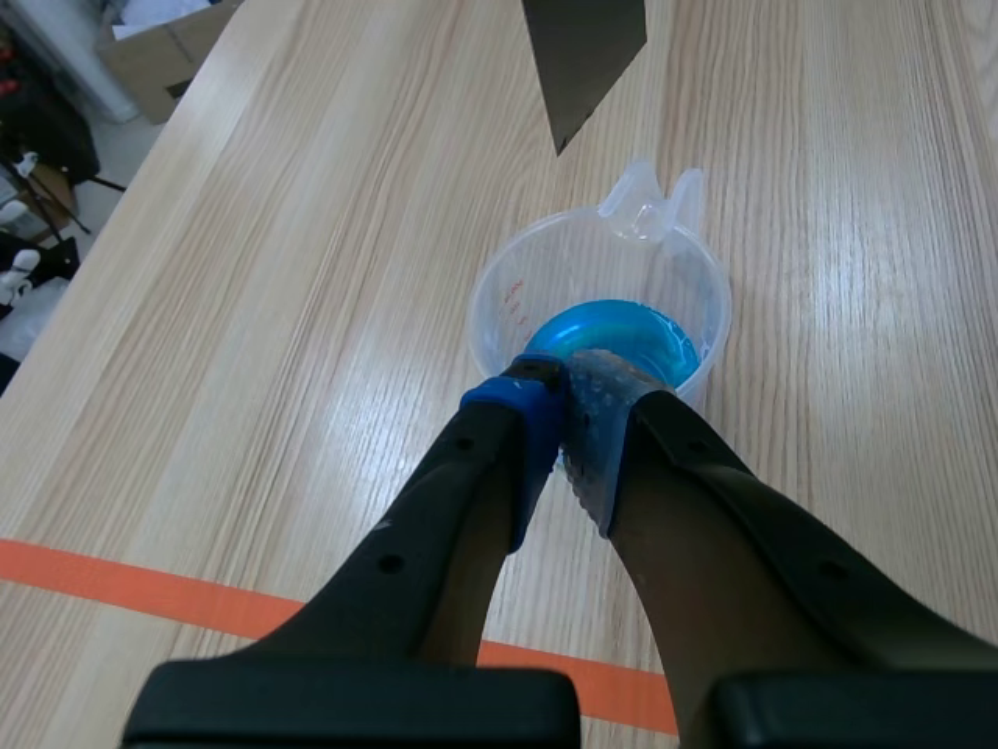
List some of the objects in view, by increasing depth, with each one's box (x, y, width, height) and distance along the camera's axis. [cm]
- orange tape strip: [0, 540, 677, 195], 23.2 cm
- clear plastic measuring cup: [468, 162, 263, 247], 23.7 cm
- blue round object: [527, 300, 173, 89], 26.0 cm
- cardboard box: [3, 164, 73, 79], 145.8 cm
- cardboard box: [97, 0, 145, 123], 157.1 cm

